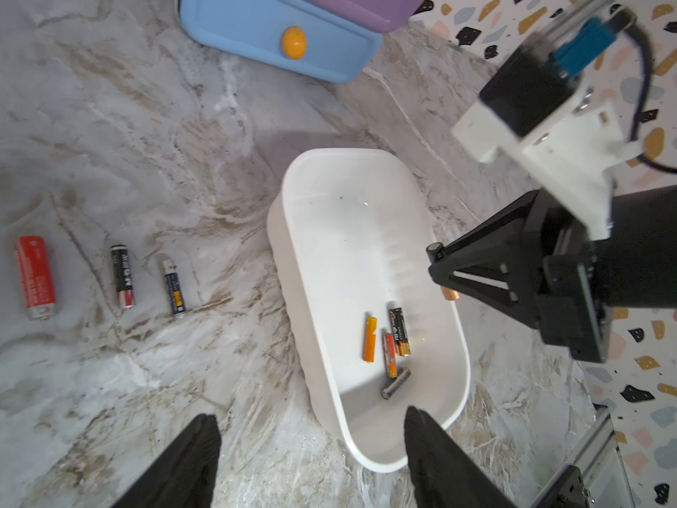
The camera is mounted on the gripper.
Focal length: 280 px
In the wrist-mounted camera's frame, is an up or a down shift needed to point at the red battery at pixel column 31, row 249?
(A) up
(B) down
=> A
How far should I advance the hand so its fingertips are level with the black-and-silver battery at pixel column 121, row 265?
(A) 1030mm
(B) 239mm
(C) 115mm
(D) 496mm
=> C
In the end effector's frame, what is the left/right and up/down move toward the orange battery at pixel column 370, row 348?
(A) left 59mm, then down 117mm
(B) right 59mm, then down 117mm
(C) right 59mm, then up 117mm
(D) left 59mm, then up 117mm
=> B
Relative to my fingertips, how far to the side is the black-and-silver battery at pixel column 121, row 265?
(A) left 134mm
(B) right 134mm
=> A
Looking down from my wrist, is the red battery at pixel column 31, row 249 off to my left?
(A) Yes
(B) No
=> A
